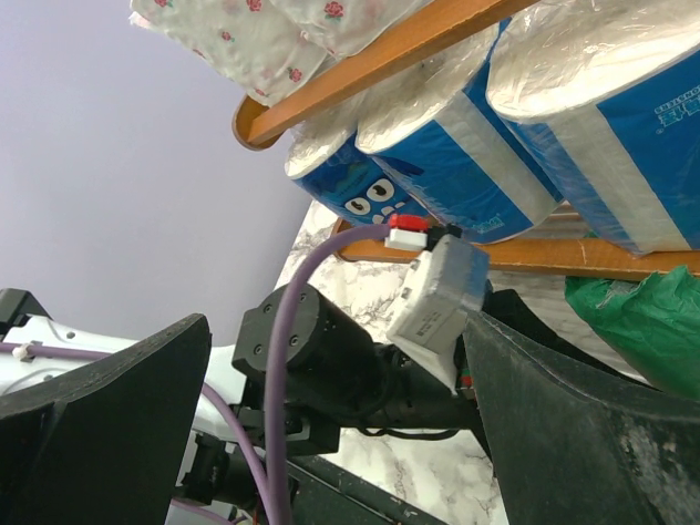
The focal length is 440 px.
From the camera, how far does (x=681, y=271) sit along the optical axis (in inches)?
7.18

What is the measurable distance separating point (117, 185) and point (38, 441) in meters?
0.86

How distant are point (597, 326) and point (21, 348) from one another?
0.37 meters

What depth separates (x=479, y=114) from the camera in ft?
0.71

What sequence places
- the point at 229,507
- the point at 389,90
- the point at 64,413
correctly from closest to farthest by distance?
1. the point at 64,413
2. the point at 389,90
3. the point at 229,507

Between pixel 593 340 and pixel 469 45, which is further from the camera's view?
pixel 593 340

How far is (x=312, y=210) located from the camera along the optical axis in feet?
3.18

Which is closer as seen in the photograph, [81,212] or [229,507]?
[229,507]

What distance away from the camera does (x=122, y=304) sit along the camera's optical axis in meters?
0.81

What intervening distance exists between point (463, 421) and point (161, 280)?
743 mm

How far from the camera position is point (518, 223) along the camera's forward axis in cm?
26.1

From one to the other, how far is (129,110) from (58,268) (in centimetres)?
32.7

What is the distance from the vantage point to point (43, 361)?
0.31 meters

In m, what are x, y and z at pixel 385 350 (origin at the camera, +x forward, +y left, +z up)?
(0.284, -0.024, -0.058)

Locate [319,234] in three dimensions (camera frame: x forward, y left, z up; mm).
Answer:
(879, 61, 57)

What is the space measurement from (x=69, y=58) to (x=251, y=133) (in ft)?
2.14

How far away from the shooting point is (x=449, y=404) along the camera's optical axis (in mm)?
246

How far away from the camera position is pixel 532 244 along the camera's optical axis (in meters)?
0.26

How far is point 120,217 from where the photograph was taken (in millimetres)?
814

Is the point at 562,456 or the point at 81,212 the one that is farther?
the point at 81,212

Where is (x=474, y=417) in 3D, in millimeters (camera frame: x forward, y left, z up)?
(237, -69, -85)

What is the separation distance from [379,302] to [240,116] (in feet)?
1.10

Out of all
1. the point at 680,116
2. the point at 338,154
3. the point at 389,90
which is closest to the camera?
the point at 680,116
